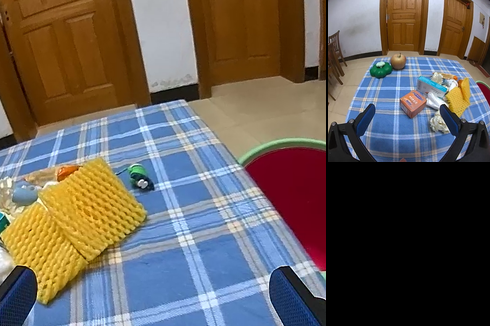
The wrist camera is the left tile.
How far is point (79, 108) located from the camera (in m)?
2.022

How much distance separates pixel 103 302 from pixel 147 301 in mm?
37

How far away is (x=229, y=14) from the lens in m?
1.883

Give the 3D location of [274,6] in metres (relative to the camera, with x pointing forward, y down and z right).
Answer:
(1.908, -1.318, 0.916)

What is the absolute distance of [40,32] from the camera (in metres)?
1.673

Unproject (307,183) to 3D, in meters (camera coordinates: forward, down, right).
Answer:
(0.395, 0.029, 0.228)

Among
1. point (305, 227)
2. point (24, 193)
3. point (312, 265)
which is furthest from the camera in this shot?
point (305, 227)

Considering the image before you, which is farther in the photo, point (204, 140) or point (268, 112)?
point (268, 112)

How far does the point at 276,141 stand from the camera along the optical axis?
1.260ft

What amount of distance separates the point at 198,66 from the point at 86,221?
5.896ft

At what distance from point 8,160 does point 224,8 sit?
1974 millimetres

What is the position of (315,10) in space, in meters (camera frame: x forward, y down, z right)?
(1.770, -1.275, 1.246)

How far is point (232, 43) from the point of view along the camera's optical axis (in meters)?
2.015

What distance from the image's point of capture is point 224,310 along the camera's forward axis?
0.591ft

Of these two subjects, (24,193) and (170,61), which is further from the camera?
(170,61)

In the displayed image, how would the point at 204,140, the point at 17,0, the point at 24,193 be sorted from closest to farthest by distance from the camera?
the point at 24,193 → the point at 204,140 → the point at 17,0

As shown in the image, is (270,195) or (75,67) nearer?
(270,195)

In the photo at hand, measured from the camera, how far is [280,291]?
0.092 m

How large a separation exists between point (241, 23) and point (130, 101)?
3.534ft

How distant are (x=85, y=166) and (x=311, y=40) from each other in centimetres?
236.3

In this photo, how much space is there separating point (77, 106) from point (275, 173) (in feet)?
6.120

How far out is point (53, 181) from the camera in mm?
275

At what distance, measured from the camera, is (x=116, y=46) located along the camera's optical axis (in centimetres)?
181.6
